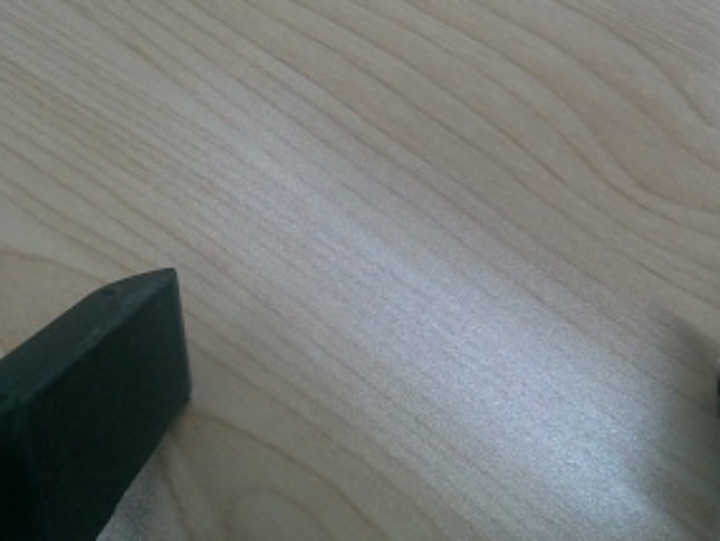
pixel x=539, y=24 distance to camera	132 millimetres
pixel x=458, y=281 depth	105 millimetres
pixel x=673, y=51 camera range	126 millimetres
